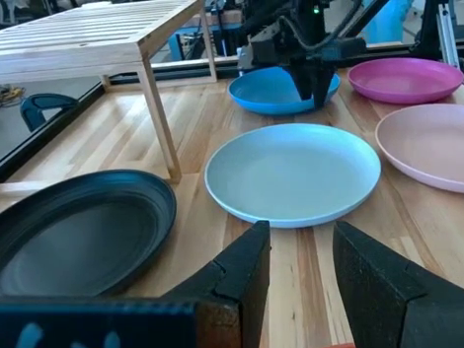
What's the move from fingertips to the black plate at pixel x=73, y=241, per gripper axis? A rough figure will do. My fingers reach the black plate once I move 22 centimeters left, 11 centimeters down and 18 centimeters forward.
